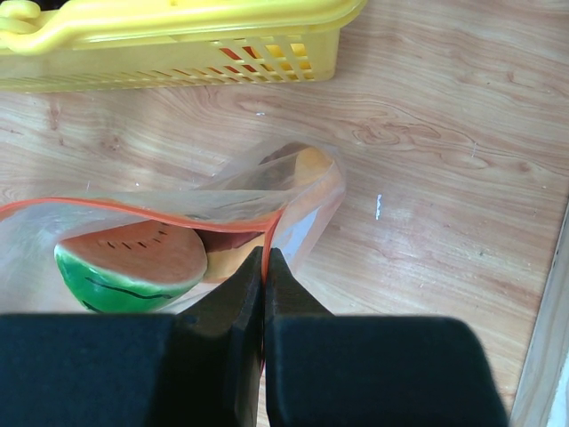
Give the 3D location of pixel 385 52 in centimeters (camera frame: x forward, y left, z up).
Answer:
(33.3, -10.0, 15.4)

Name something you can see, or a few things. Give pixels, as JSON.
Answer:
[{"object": "watermelon slice", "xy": [134, 268]}, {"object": "red-orange zipper", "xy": [161, 214]}]

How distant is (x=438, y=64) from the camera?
324 millimetres

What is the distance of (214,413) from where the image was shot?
0.054 metres

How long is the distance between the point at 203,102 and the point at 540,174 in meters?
0.343

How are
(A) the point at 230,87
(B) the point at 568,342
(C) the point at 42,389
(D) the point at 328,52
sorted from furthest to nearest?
1. (A) the point at 230,87
2. (B) the point at 568,342
3. (D) the point at 328,52
4. (C) the point at 42,389

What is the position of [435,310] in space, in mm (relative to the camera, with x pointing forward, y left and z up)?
(350, -156, -101)

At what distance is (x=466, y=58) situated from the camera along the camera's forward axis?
31.9 cm

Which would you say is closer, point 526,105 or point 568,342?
point 568,342

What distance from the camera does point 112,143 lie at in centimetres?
41.0

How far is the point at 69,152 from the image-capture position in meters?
0.424

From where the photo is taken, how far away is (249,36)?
14.0 cm

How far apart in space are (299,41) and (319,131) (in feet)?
0.538

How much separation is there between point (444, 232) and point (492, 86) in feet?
0.468

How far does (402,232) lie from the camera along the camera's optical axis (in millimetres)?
349

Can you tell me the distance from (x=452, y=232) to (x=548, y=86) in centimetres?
15.4

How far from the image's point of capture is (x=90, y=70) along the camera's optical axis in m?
0.271

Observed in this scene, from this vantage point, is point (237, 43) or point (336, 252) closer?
point (237, 43)
